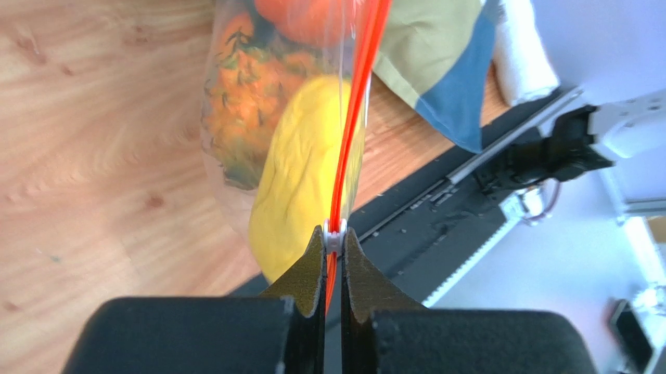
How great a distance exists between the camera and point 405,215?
46.1 centimetres

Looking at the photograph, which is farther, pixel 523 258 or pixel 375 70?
pixel 523 258

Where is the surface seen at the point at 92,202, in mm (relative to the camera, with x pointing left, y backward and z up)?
(221, -302, -11)

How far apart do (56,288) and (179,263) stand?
0.095 m

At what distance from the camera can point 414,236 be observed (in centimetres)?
46.2

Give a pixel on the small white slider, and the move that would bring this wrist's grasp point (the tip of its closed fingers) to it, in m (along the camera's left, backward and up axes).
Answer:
(334, 235), offset (0.000, 0.019, 0.002)

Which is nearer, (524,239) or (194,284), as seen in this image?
(194,284)

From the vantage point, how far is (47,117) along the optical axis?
0.967 feet

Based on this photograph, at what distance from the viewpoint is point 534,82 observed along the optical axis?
0.538m

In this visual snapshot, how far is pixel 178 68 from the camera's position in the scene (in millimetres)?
351

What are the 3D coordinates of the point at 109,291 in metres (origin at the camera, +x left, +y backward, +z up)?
(0.204, -0.299, -0.090)

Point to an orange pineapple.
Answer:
[242,86]

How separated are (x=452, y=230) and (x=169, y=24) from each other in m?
0.440

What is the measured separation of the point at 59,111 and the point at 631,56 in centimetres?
88.3

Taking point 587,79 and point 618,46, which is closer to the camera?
point 618,46

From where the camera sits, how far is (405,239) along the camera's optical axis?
0.454 meters

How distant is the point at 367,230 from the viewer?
0.433m

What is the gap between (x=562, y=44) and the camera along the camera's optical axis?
2.258ft

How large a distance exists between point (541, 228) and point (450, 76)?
0.353 metres
